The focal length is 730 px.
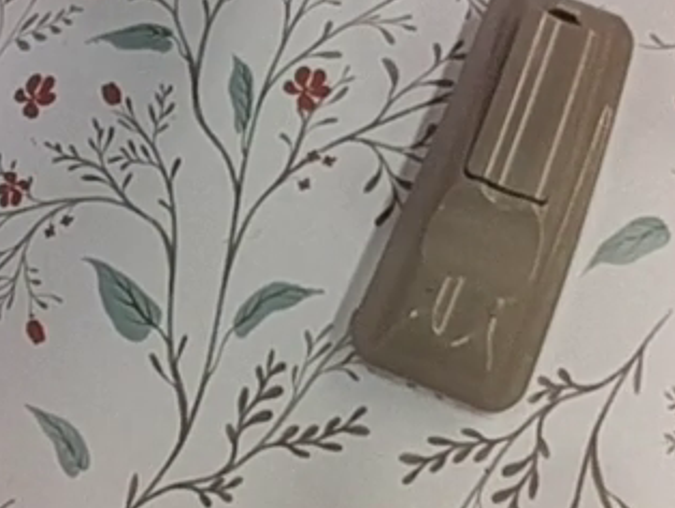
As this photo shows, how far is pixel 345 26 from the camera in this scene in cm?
23.8

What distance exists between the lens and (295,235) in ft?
0.706

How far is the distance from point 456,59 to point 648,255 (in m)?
0.087

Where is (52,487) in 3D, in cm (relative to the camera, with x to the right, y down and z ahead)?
(-8.2, 6.9, 19.5)

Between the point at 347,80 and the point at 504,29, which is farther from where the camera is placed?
the point at 347,80

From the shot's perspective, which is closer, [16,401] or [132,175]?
[16,401]

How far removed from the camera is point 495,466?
0.191 meters

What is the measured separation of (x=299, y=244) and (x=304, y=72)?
0.059m

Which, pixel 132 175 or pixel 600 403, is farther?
pixel 132 175

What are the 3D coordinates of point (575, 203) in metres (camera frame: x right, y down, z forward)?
(0.065, -0.013, 0.193)

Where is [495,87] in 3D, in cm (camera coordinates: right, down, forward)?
(4.4, -4.6, 19.8)

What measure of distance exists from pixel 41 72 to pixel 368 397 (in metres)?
0.158

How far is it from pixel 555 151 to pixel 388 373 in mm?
76

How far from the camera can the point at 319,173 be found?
0.221 meters

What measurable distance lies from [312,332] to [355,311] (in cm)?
1.4

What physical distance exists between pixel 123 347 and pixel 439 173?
0.103m

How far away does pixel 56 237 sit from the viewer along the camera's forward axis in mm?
219

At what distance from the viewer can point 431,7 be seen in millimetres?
238

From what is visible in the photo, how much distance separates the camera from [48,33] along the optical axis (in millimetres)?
245

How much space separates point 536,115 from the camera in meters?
0.196

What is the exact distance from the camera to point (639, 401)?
0.636 ft
